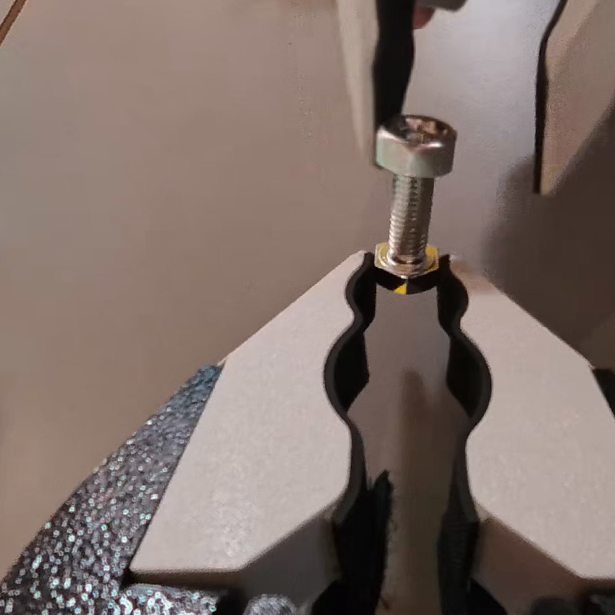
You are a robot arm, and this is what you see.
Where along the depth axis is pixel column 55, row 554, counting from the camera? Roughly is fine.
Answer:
About 7cm
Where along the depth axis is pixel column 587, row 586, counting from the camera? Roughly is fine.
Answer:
About 6cm
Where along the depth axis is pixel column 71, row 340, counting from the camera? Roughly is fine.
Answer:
About 26cm
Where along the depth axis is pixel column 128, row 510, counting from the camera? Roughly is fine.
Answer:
About 8cm
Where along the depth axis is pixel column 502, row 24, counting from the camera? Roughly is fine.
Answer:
About 19cm
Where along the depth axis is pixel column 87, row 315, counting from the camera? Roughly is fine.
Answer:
About 26cm
